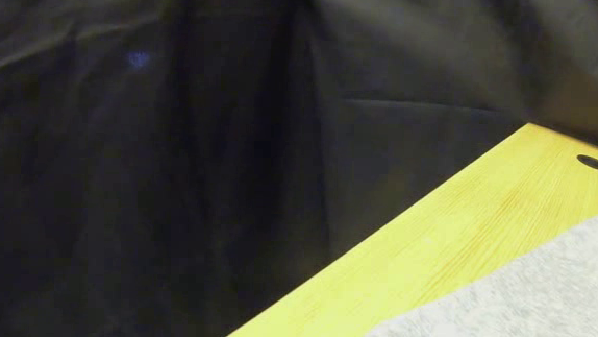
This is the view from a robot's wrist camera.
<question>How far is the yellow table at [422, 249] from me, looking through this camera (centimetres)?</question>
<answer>21.5 centimetres</answer>
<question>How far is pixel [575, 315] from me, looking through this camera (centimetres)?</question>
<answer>13.0 centimetres</answer>
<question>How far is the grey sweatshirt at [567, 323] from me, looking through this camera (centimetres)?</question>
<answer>12.6 centimetres</answer>
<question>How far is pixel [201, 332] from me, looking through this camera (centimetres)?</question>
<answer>45.9 centimetres</answer>
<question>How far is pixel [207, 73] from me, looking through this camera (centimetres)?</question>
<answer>41.0 centimetres</answer>
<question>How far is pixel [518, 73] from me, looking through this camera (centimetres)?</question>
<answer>47.5 centimetres</answer>
